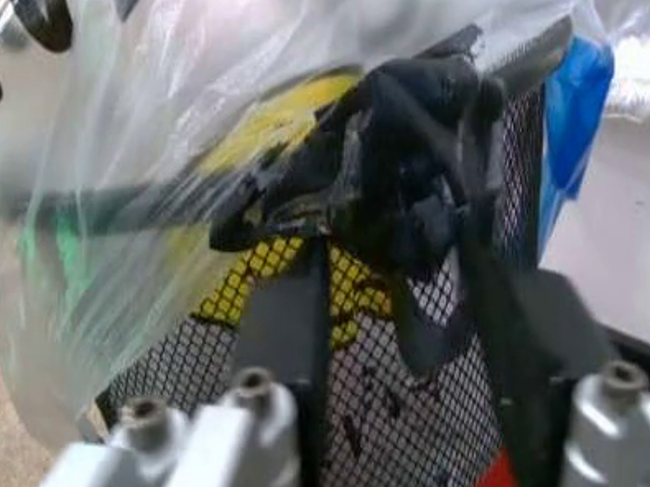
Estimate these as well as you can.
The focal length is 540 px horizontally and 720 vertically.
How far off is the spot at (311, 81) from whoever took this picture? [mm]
131

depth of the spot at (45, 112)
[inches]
5

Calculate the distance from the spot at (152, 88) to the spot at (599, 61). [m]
0.16

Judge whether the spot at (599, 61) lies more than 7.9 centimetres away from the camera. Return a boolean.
True

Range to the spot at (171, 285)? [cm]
14

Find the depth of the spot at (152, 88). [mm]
132

